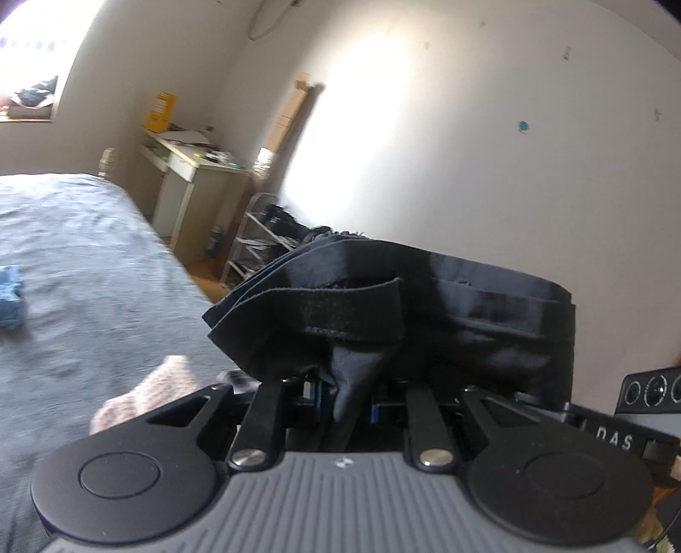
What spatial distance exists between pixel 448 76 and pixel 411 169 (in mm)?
529

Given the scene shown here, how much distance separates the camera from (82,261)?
2.275 feet

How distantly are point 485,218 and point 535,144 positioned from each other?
0.423m

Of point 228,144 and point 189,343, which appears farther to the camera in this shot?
point 228,144

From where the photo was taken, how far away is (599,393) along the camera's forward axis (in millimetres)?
1088

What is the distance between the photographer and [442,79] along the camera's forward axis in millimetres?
1221

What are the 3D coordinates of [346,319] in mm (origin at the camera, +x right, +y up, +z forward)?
(1, -9, 104)

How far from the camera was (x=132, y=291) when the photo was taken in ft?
2.440

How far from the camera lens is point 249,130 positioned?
1781mm

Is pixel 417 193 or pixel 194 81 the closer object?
pixel 417 193

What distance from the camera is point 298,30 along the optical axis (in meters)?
1.521

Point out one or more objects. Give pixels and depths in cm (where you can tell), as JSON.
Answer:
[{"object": "pale pink garment", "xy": [148, 395], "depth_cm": 42.1}, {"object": "white desk", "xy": [192, 179], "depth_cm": 147.5}, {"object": "black garment", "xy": [404, 306]}, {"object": "blue bed", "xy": [76, 272], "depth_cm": 64.8}, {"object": "metal rack", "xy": [263, 238], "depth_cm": 169.8}]

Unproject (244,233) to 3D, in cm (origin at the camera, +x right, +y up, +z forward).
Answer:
(-57.6, 34.0, 178.0)

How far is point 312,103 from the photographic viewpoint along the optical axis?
1565mm

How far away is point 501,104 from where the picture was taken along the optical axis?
3.672 feet

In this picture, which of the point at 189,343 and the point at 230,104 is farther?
the point at 230,104

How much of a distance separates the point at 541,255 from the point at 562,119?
2.125 ft

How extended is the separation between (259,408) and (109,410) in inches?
18.30
